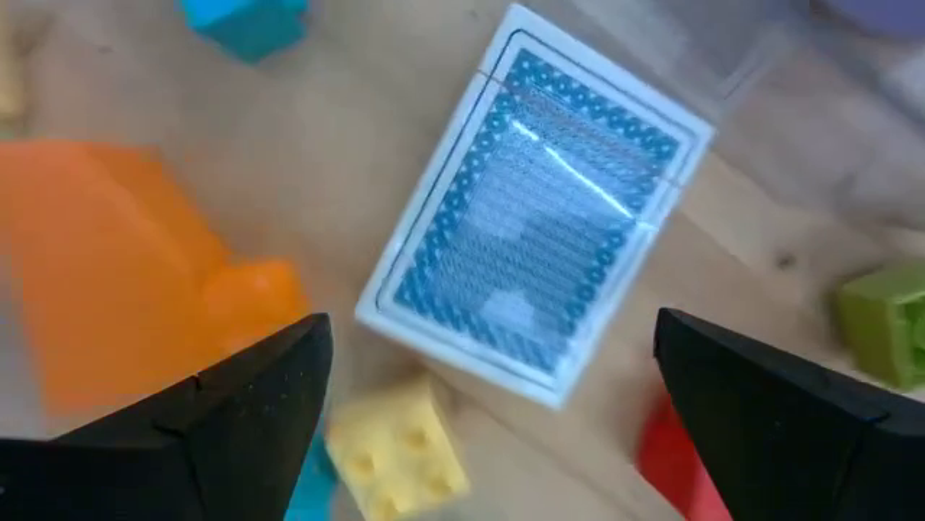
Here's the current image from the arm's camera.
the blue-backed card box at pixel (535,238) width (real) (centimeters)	6.8
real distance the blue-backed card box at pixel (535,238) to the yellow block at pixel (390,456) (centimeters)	7.5
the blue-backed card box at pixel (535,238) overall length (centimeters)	9.6
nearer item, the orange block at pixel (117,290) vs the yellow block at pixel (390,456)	orange block
